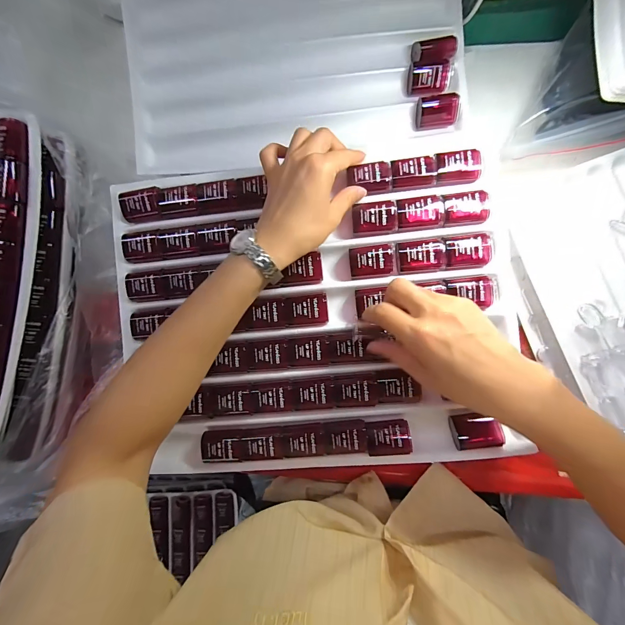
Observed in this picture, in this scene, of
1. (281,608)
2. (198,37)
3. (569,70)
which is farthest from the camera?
(198,37)

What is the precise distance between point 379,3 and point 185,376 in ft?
1.634

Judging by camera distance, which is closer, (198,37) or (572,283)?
(572,283)

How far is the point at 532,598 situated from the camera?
0.237 metres

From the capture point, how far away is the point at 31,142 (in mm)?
315

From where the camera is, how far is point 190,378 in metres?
0.267

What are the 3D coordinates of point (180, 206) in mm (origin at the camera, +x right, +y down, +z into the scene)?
(-136, -110, 315)

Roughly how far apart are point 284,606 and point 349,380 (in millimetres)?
172

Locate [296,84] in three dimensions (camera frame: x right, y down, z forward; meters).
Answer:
(-0.023, -0.322, 0.430)

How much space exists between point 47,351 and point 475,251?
476 millimetres

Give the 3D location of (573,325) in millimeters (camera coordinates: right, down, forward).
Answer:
(277, 14, 327)

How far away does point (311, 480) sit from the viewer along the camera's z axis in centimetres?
36.7

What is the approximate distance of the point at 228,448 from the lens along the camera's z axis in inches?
11.88

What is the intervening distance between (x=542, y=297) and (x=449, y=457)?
0.656 feet

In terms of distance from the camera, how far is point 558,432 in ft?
0.698

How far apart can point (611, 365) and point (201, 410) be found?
1.381 ft

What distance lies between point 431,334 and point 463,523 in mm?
230

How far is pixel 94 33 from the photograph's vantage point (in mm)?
425

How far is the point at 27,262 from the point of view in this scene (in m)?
0.319

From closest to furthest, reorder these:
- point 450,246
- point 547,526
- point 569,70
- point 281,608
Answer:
point 281,608
point 450,246
point 569,70
point 547,526

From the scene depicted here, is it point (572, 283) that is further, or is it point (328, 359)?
point (572, 283)

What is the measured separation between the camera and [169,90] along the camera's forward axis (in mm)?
390
